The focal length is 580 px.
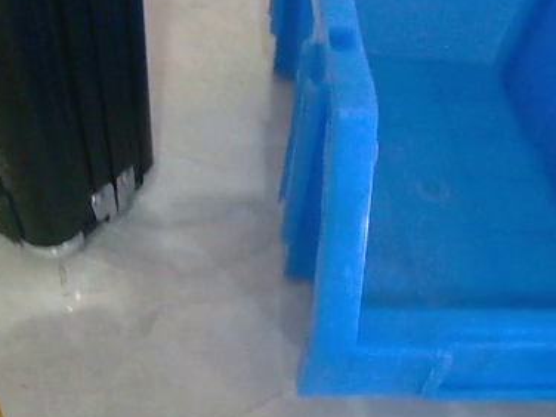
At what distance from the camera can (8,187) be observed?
192 millimetres

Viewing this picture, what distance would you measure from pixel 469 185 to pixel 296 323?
4.72 inches

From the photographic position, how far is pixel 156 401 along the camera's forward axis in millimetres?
202

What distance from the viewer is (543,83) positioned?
30.2 centimetres

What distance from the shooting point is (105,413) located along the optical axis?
0.648 feet

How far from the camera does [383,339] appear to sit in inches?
6.52

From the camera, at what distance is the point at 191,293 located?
0.232 meters

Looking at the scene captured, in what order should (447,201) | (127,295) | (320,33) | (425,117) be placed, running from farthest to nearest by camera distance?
(425,117), (447,201), (127,295), (320,33)

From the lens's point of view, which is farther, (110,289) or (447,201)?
(447,201)

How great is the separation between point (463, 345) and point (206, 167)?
153 mm

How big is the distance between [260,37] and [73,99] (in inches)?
7.67

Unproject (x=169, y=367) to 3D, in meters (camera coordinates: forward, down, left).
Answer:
(0.211, 0.057, 0.039)

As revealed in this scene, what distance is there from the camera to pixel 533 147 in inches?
12.14

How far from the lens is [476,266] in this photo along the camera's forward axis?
25.4cm

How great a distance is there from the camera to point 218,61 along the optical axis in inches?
13.17

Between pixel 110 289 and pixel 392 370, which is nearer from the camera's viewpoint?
pixel 392 370

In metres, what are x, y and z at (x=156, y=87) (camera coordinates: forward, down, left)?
(0.313, -0.065, 0.066)

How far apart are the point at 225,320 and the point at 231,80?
0.151 m

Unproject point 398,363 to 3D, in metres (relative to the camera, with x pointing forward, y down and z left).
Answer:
(0.169, 0.045, -0.035)

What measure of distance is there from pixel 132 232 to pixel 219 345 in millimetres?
65

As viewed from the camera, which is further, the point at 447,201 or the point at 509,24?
the point at 509,24

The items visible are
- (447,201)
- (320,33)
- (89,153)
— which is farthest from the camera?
(447,201)

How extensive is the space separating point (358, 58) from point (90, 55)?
0.274 feet
